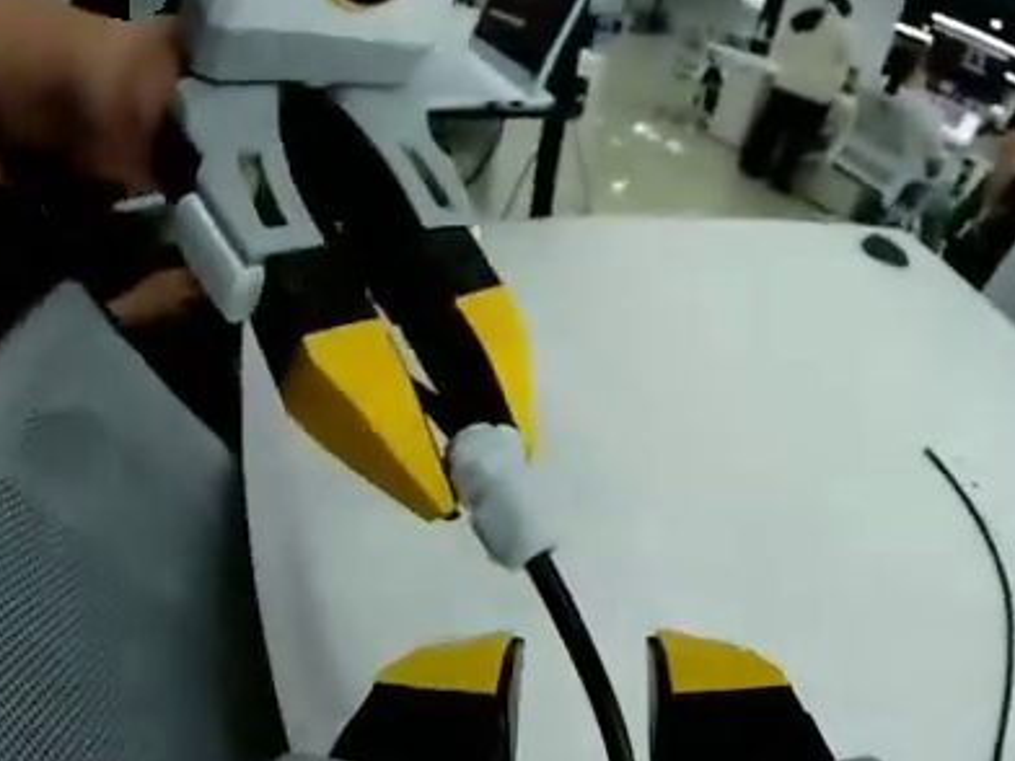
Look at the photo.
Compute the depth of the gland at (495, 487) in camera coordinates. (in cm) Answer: 11 centimeters
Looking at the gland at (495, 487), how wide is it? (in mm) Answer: 17 millimeters
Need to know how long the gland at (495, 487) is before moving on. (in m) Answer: 0.03 meters
